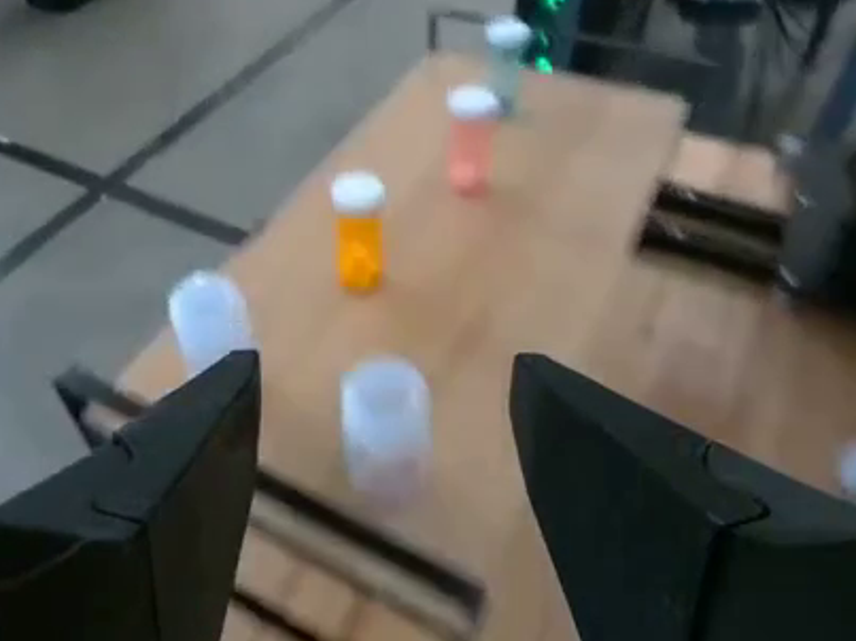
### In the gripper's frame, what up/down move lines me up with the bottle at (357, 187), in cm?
2.3 centimeters down

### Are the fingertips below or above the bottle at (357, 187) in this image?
below

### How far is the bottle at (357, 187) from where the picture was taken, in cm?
33.8 centimeters

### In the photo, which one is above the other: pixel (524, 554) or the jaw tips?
the jaw tips

